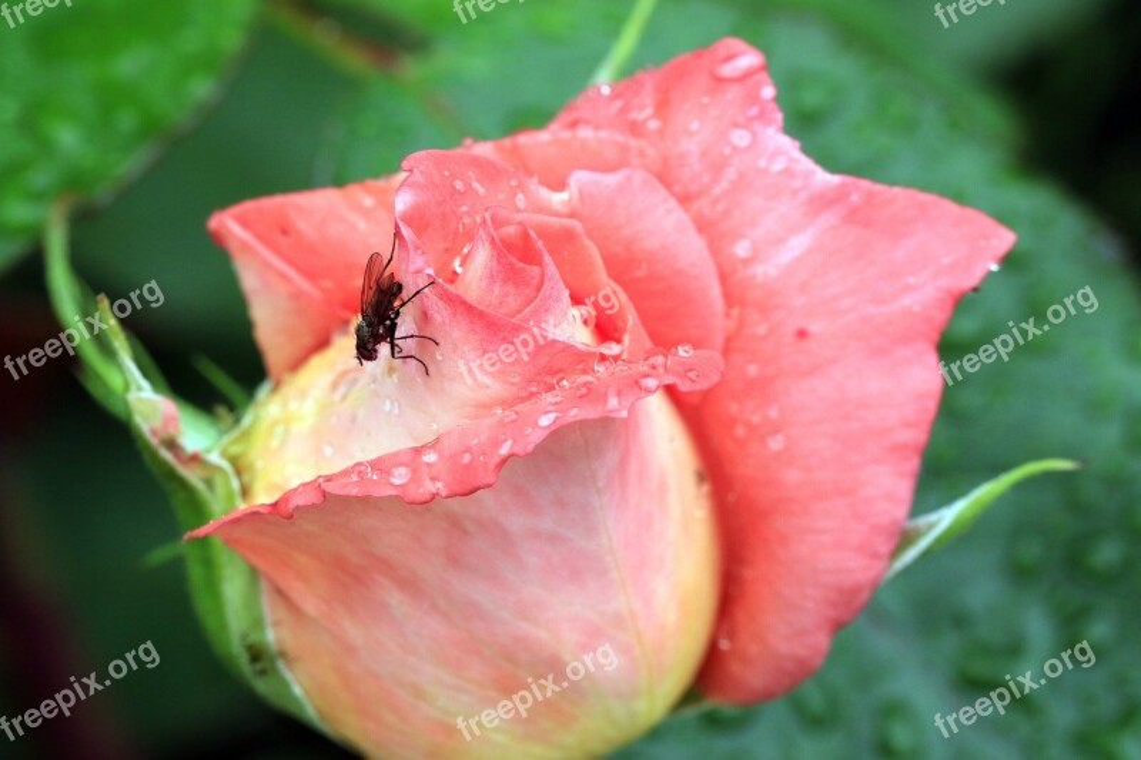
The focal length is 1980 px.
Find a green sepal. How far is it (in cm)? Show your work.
Location: (187, 491)
Edge pixels: (54, 213), (324, 730)
Span in pixels = √((324 − 54)² + (730 − 213)²) = 583 px
Real span ≈ 3.9 cm
Depth = focal length × real span / span in pixels = 1980 × 3.9 / 583 = 13.2 cm
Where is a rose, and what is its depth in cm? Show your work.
Location: (565, 438)
Edge pixels: (274, 615), (936, 198)
Span in pixels = √((936 − 274)² + (615 − 198)²) = 782 px
Real span ≈ 5.1 cm
Depth = focal length × real span / span in pixels = 1980 × 5.1 / 782 = 12.9 cm
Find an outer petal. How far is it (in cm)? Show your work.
Location: (800, 354)
Edge pixels: (755, 52), (823, 656)
Span in pixels = √((823 − 755)² + (656 − 52)²) = 608 px
Real span ≈ 4.0 cm
Depth = focal length × real span / span in pixels = 1980 × 4.0 / 608 = 13.0 cm
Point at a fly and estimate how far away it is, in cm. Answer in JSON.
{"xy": [384, 311], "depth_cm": 12.4}
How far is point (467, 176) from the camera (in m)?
0.122
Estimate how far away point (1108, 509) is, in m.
0.172
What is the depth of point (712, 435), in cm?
13.5
